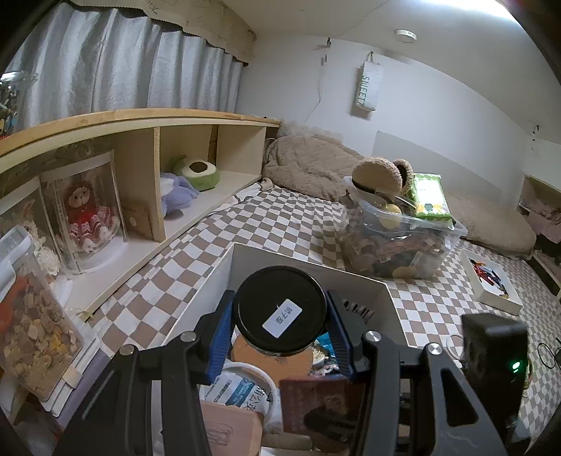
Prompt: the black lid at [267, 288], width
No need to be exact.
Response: 5 cm

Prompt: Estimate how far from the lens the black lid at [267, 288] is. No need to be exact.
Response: 11 cm

